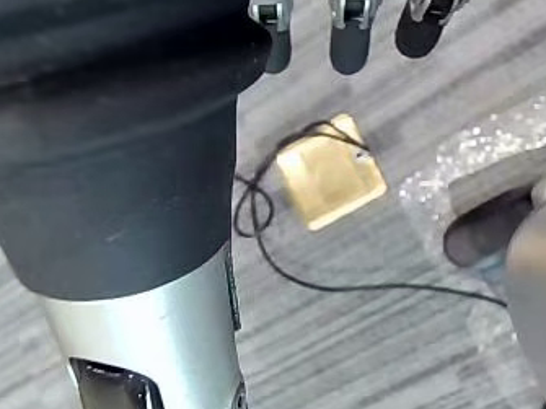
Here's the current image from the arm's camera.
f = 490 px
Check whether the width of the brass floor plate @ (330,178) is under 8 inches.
Yes.
